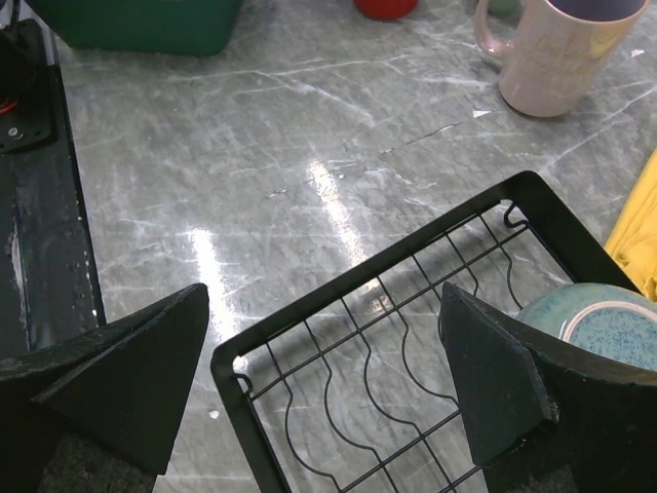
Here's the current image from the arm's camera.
Q1. How far ahead of your fingertips is the mug located at x=565, y=41, counting only the way the gripper faces in meters?
A1. 0.259 metres

Q2. Looking at the image, is the mug located at x=565, y=41 situated on the gripper's left or right?
A2. right

